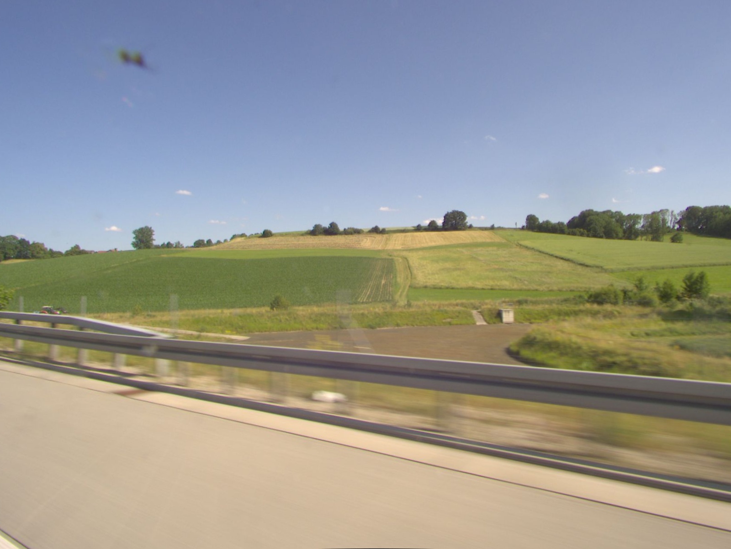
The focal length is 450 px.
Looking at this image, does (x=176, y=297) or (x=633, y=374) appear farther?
(x=633, y=374)

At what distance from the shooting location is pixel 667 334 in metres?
52.5

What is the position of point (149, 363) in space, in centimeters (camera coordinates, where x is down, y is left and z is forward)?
(158, 397, 833)

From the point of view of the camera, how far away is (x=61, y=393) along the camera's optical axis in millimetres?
6456

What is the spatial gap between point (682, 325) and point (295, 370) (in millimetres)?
65686

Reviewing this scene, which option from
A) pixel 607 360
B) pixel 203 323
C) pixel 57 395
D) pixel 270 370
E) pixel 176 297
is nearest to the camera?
pixel 270 370

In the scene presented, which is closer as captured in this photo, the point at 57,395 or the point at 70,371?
the point at 57,395

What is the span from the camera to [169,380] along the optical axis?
7163 mm

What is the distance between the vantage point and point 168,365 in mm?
8168

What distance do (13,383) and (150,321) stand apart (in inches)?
2995

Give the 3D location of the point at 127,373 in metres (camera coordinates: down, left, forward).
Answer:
(1.66, 4.18, 7.94)

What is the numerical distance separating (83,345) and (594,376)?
37215mm

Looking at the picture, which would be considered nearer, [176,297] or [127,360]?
[127,360]

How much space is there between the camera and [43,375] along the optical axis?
26.0 feet

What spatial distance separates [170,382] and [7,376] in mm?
3206

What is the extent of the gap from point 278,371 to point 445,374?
3746cm

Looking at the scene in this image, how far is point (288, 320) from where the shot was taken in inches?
3146

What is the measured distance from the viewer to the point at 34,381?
7.37 m

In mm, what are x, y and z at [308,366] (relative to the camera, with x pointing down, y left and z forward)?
(1058, 686, 5382)

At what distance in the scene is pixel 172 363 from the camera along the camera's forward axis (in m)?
8.31

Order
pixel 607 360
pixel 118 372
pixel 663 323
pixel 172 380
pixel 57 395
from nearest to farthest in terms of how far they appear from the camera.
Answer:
pixel 57 395 → pixel 172 380 → pixel 118 372 → pixel 607 360 → pixel 663 323

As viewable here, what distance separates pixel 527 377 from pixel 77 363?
3746 cm

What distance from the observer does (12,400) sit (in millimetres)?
6108
